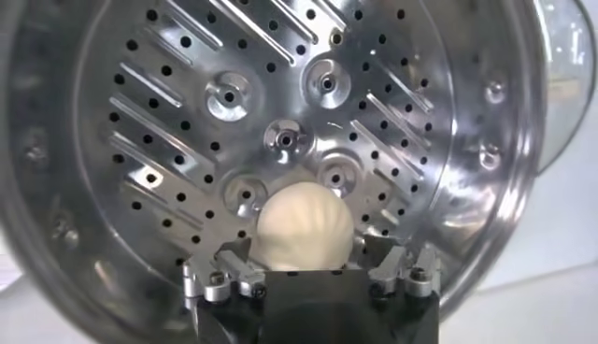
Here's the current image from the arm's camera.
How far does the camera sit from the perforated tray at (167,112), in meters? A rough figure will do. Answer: 0.21 meters.
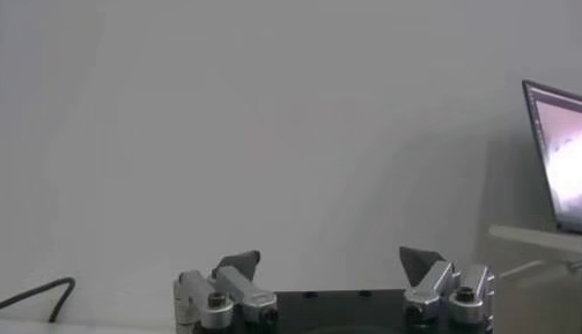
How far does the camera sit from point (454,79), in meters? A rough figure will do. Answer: 0.67 meters.
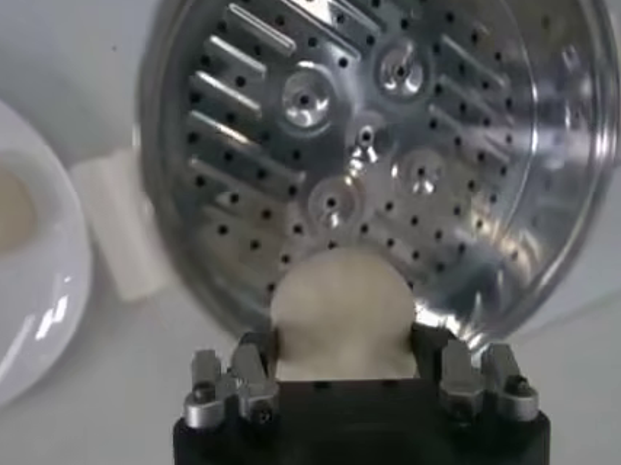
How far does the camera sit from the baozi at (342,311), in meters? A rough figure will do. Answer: 0.23 meters.
